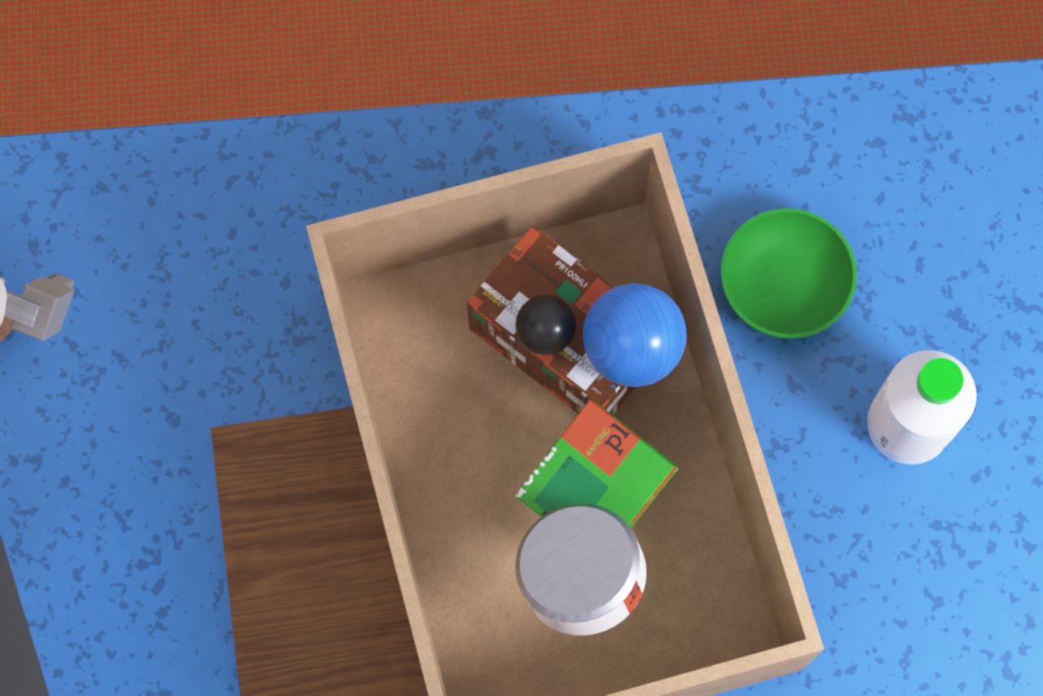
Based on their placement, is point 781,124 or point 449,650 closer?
point 449,650

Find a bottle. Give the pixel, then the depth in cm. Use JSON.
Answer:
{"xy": [921, 407], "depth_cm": 140.5}

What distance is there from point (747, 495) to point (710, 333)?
0.12 meters

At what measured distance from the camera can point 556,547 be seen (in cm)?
136.7

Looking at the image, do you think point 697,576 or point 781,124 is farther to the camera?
point 781,124

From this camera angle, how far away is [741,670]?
52.94 inches

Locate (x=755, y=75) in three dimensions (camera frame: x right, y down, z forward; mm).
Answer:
(277, -322, 2407)

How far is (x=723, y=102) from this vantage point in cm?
158.4

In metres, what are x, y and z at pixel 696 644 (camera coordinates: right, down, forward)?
(0.126, 0.213, 1.466)

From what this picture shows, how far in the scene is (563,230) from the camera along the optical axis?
5.091 ft

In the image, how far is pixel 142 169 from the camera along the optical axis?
5.166ft

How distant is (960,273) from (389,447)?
1.481 ft

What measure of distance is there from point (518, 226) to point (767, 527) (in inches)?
12.16

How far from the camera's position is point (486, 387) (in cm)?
151.9

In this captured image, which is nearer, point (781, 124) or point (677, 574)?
point (677, 574)

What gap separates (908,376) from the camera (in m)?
1.41

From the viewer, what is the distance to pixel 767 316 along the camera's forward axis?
5.021ft

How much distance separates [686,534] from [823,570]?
103 millimetres

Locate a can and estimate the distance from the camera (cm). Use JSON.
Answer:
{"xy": [581, 569], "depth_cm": 135.6}
